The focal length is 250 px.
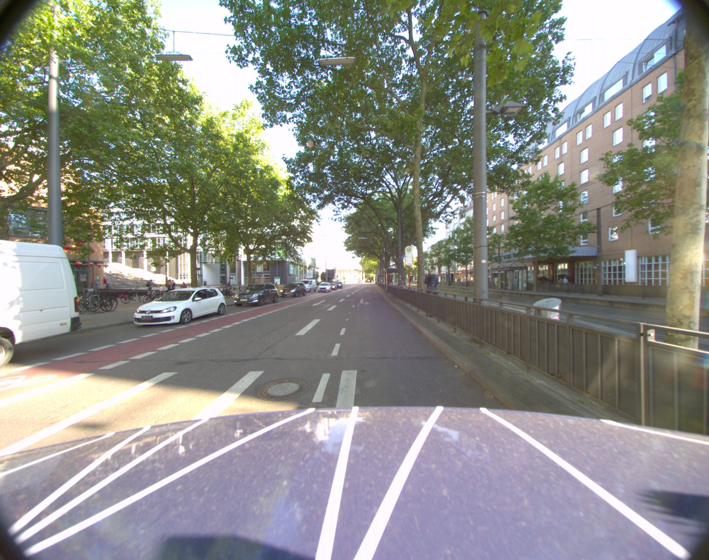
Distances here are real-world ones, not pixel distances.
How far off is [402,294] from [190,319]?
34.6ft

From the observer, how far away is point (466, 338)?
5539mm

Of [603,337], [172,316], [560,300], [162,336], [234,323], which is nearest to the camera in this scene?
[603,337]

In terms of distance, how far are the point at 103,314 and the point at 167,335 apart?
25.9 ft

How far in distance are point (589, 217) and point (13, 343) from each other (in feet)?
155

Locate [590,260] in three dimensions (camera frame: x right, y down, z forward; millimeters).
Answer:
(30762, -2883, 32699)

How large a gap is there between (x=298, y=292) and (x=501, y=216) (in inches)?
1899

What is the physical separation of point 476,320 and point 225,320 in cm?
1077

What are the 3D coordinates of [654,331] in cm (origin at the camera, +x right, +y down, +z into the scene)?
(948, 153, 790)

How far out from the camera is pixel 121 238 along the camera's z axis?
779 inches

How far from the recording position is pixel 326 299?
74.3ft

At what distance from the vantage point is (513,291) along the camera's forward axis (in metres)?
25.8

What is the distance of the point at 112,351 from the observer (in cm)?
663

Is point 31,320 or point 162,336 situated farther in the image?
point 162,336

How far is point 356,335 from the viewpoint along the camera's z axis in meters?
7.63

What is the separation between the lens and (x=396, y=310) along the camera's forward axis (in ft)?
39.7

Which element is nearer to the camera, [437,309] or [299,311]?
[437,309]

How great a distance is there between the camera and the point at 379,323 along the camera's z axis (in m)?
9.61

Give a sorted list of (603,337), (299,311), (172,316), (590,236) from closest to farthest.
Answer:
(603,337) < (172,316) < (299,311) < (590,236)

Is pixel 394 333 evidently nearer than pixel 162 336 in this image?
Yes

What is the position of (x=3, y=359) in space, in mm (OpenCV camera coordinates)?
(-7001, 1513, 4943)

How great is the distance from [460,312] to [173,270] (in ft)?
241

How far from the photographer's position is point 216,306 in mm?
12210
